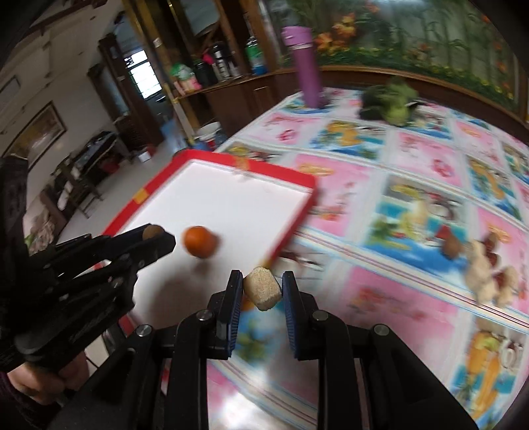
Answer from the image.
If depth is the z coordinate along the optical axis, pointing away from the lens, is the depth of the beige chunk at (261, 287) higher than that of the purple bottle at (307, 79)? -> no
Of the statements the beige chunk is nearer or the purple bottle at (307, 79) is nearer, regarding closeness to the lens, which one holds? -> the beige chunk is nearer
